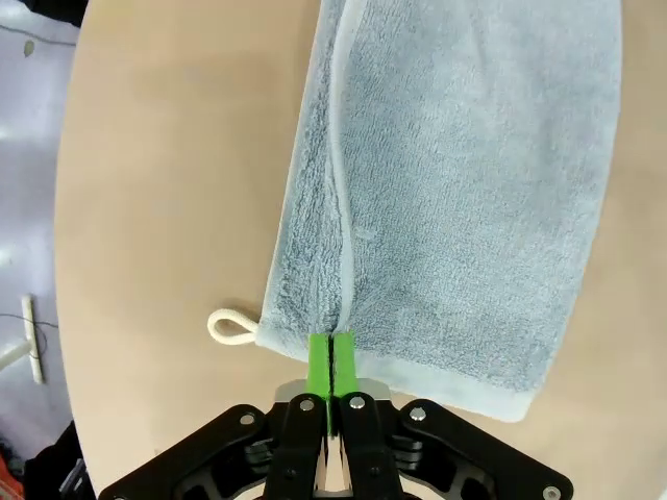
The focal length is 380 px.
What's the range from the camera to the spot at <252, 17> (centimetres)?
17.1 centimetres.
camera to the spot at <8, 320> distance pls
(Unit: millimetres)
1419 millimetres.
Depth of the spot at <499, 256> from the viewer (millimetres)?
189 millimetres.
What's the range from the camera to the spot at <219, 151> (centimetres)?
19.3 centimetres.
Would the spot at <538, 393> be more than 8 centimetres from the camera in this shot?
Yes.
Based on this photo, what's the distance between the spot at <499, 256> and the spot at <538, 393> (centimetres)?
9.9 centimetres.
